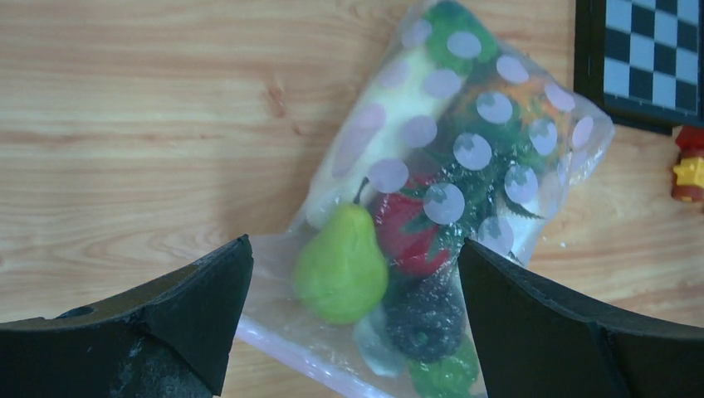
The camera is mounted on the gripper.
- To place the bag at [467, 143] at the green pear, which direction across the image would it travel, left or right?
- left
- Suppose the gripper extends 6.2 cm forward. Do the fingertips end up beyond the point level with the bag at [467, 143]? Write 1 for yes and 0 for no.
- 0
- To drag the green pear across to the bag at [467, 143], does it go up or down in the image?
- up
